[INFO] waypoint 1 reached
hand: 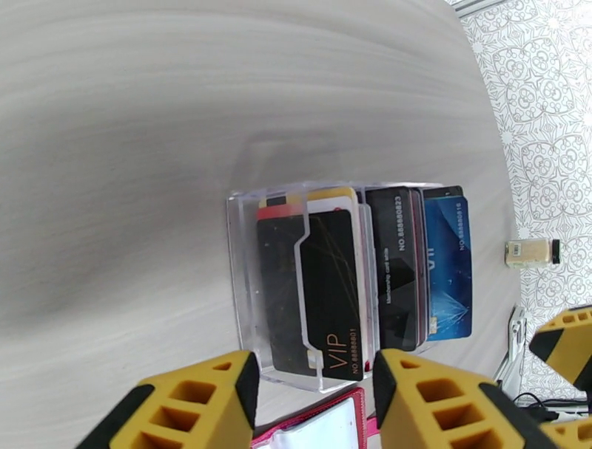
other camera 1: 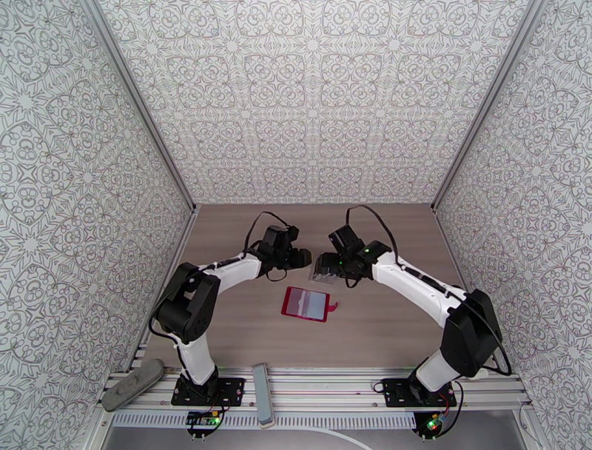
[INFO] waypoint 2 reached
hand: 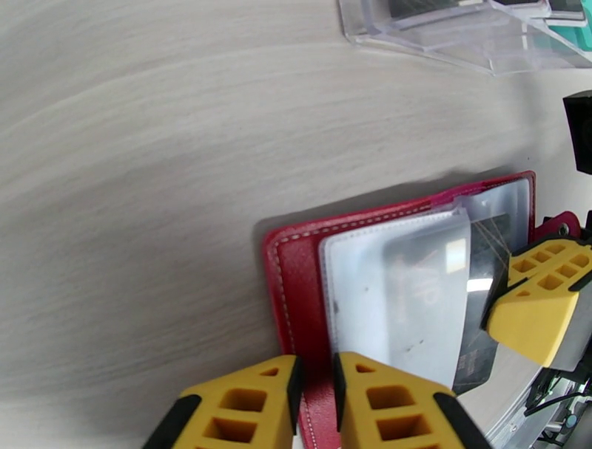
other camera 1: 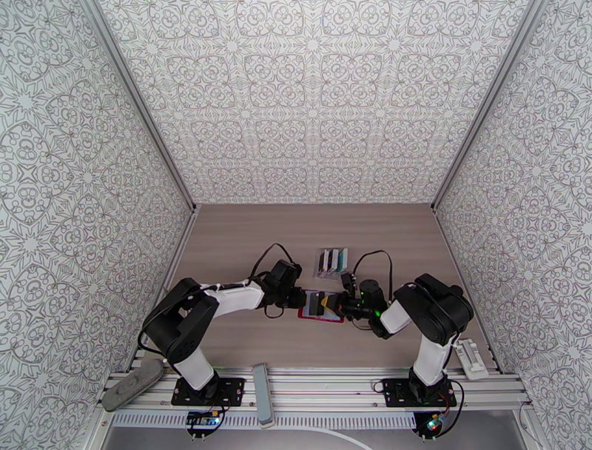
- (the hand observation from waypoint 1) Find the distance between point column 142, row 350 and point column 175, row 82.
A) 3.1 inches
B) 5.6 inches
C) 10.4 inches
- B
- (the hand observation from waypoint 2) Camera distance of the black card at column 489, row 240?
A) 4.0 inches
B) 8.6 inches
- A
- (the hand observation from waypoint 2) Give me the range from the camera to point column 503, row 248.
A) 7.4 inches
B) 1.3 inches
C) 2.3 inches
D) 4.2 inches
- D
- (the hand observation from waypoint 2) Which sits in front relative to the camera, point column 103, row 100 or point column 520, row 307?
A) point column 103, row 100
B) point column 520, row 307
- A
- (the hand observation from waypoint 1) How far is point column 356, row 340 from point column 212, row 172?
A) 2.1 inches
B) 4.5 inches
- B
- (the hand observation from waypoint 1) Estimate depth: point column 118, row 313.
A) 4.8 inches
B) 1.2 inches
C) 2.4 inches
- A
